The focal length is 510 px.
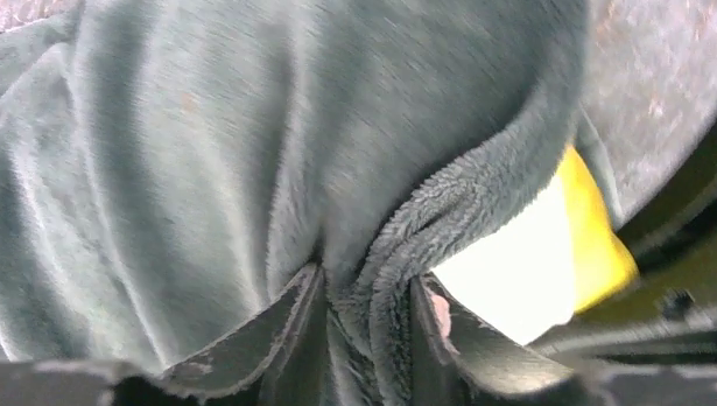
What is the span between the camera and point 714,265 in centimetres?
12.0

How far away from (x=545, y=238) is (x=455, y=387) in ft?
0.287

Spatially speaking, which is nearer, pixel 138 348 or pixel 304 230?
pixel 304 230

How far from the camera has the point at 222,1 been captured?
14.9 centimetres

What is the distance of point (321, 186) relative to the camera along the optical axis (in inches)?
5.53

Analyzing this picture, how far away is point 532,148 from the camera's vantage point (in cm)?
13.0

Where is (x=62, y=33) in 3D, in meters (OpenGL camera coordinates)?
(-0.155, 0.089, -0.266)

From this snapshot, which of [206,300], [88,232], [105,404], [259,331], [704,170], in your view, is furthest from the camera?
[88,232]

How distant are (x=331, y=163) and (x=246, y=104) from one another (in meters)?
0.032

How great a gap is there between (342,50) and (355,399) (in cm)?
9.7

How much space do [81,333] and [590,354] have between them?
0.183 metres

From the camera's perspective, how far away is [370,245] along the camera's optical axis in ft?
0.443

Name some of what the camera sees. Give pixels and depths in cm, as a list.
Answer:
- pillow (505, 264): 13.8 cm
- pillowcase (220, 135): 15.1 cm

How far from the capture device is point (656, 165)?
0.313 meters

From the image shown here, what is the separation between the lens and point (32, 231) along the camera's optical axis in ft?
0.639

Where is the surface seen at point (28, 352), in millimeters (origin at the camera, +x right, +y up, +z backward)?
(-125, -57, -192)

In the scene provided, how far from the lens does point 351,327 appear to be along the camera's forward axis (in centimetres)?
13.6

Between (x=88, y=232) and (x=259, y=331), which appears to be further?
(x=88, y=232)
